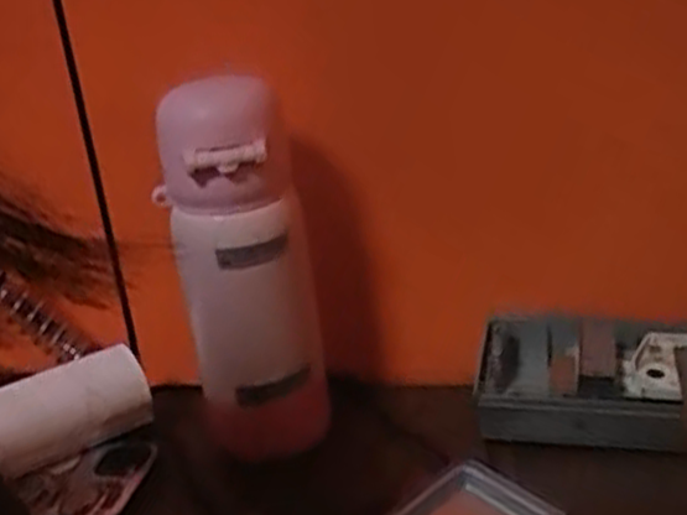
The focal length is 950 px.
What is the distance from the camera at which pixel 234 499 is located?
1.775ft

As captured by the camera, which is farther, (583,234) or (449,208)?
(449,208)

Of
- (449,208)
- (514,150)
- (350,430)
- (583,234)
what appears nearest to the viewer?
(514,150)

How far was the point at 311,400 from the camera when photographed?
21.95 inches

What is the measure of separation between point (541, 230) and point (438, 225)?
71 mm

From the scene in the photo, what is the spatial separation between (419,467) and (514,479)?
54 mm

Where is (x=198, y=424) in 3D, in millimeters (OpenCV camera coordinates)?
(-89, 103, 594)

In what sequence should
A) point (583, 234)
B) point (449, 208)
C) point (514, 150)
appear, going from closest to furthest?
1. point (514, 150)
2. point (583, 234)
3. point (449, 208)

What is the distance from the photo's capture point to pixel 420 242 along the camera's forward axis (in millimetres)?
520

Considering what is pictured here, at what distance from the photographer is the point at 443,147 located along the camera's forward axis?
40.4 centimetres

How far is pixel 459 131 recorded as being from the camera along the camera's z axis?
377mm

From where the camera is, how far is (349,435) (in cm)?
57.1

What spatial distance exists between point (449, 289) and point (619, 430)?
4.75 inches

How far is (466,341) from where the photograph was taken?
0.608 metres

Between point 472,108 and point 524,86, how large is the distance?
0.066m

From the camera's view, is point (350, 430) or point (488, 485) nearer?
point (488, 485)

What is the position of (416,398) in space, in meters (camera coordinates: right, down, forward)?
(0.045, 0.086, 0.583)

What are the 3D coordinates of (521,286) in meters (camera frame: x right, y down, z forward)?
(0.096, 0.016, 0.508)

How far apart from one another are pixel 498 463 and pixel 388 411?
8.8 cm

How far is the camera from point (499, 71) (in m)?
0.284

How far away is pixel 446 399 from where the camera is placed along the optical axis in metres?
0.569

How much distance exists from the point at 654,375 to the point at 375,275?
18.6cm

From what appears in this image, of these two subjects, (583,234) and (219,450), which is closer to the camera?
(583,234)
